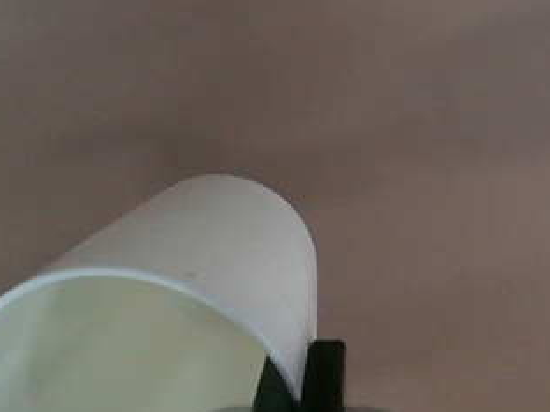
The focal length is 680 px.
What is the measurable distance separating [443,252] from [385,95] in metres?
0.086

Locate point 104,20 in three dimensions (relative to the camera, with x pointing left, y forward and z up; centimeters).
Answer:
(7.4, 30.2, 8.2)

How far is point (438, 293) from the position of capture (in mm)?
346

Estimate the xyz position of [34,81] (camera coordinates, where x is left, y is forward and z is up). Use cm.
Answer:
(10.9, 31.9, 5.7)

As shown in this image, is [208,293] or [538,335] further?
[538,335]

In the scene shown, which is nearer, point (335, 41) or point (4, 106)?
point (335, 41)

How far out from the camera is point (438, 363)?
0.365 meters

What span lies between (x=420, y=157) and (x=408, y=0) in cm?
7.4

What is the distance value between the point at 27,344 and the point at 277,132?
167 millimetres

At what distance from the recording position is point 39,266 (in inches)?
14.36

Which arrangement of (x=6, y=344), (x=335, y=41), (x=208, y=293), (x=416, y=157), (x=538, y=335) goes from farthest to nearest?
(x=538, y=335)
(x=416, y=157)
(x=335, y=41)
(x=6, y=344)
(x=208, y=293)

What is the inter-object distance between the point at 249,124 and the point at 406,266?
10.6 centimetres

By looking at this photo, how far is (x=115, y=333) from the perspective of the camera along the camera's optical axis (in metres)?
0.207

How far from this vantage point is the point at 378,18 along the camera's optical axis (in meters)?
0.287

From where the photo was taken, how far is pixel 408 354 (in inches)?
14.36

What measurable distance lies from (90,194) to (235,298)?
218 millimetres

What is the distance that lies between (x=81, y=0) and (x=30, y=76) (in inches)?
1.75

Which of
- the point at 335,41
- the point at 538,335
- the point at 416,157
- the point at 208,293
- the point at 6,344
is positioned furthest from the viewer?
the point at 538,335

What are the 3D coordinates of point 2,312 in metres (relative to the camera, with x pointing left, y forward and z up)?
(0.058, 0.157, -0.022)

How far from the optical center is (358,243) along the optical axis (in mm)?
338

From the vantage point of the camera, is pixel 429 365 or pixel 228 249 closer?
pixel 228 249

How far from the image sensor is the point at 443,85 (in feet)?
0.974

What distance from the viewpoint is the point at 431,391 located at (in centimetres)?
37.4
